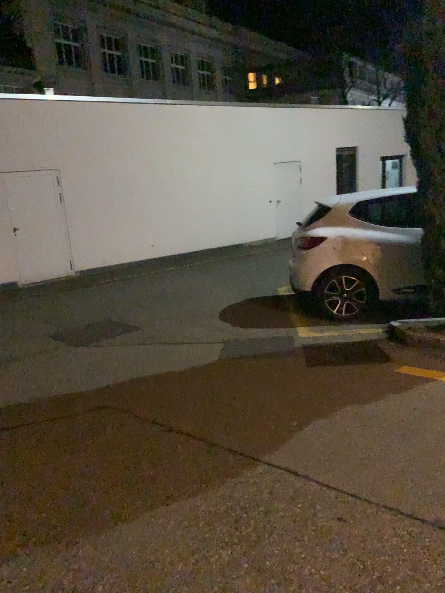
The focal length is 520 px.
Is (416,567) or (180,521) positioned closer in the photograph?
(416,567)

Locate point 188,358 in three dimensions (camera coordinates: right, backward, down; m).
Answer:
(-0.31, -4.63, 0.55)

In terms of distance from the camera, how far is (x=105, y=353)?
16.2 ft

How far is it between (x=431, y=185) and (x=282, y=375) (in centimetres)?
190

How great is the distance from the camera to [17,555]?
2.28 m

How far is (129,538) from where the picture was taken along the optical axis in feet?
7.59

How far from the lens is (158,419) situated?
11.5ft

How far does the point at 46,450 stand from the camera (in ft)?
10.5

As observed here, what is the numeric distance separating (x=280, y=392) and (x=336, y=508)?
1.42m

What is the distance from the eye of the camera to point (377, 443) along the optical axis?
2889 millimetres

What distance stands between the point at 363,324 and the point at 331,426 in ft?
6.35

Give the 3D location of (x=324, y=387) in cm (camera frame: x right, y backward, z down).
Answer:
(74, -376, 66)

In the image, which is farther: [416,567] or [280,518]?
[280,518]

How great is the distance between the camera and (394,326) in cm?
466

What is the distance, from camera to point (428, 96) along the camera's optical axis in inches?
158

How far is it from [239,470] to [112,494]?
66 cm

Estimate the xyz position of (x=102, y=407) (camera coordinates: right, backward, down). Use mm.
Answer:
(-874, -3793, 808)

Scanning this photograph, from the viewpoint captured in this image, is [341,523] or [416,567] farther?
[341,523]

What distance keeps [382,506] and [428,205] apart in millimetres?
2629

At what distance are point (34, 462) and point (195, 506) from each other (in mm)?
1125

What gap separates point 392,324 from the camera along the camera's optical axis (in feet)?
15.5
